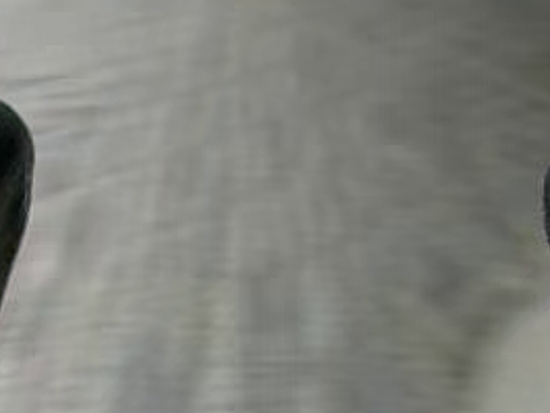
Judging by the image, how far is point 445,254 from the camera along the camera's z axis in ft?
2.367

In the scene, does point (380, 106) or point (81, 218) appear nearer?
point (81, 218)

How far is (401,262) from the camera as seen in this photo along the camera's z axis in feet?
2.306

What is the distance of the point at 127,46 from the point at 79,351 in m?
0.477

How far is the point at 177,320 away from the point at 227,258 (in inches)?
3.23

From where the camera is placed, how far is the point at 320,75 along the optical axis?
0.960 metres

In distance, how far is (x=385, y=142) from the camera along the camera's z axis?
2.816ft

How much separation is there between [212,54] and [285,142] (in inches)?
7.71

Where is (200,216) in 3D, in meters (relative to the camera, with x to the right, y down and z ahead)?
(-0.063, 0.007, 0.718)

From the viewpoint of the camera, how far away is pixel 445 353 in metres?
0.622

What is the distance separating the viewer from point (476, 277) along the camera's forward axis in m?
0.700

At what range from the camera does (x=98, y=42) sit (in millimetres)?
964

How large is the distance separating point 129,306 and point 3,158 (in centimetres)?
53.6

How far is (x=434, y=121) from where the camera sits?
0.903 metres

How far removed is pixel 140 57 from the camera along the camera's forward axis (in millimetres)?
946

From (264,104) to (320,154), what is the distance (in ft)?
0.332

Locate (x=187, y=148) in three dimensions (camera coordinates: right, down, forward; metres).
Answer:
(-0.082, -0.056, 0.802)

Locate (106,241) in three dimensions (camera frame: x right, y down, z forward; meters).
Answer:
(-0.133, 0.027, 0.676)

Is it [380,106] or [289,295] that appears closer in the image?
[289,295]

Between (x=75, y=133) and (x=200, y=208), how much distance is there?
0.159m
